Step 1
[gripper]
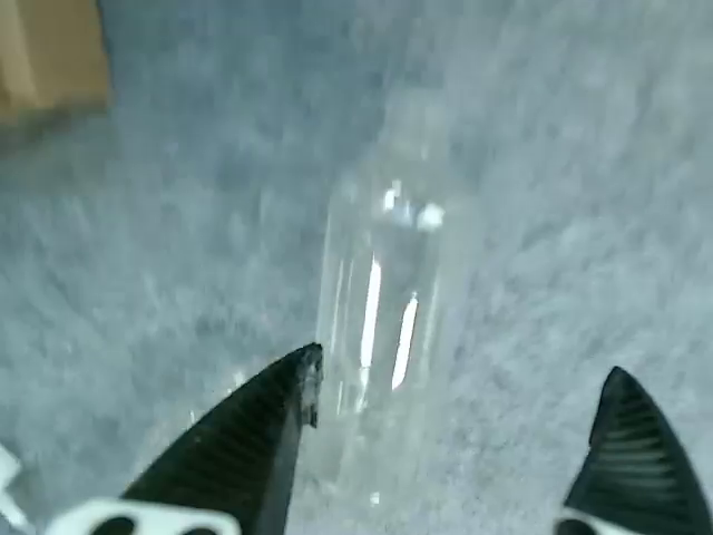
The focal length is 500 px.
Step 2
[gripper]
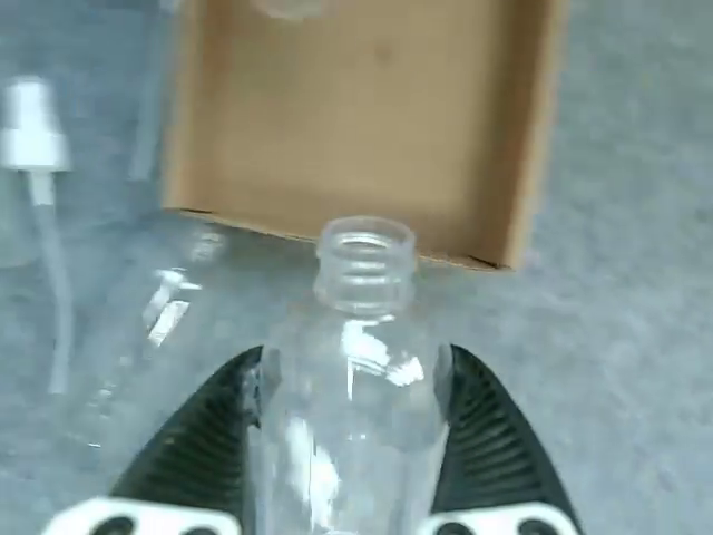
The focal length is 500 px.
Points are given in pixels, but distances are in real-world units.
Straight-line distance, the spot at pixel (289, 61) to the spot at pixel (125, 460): 21.8 cm.
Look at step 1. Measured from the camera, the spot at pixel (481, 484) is 19.8 cm away.
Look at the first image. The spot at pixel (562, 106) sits 14.8 cm from the camera.
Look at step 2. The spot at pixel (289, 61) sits 24.4 cm from the camera.
